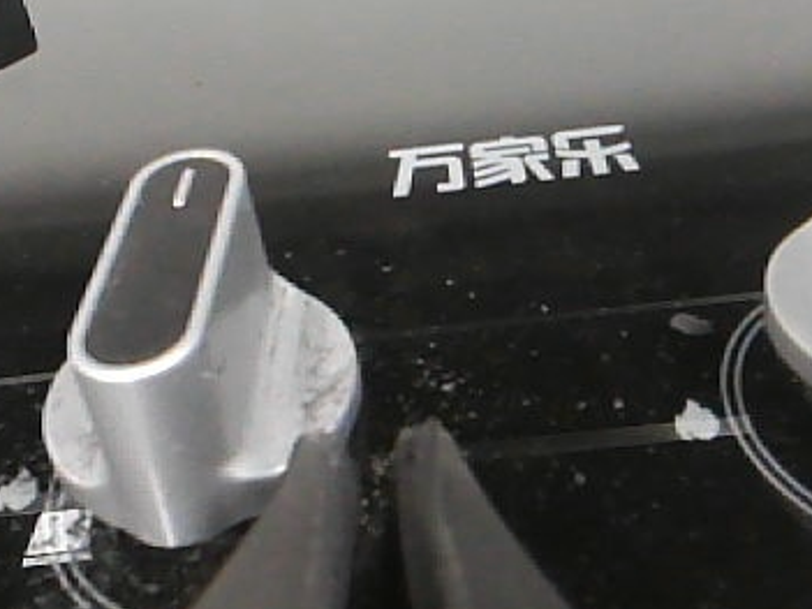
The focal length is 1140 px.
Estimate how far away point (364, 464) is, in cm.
16.0
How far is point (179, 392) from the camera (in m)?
0.126
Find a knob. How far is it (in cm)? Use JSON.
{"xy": [202, 364], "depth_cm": 12.8}
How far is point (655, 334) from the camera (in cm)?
17.8
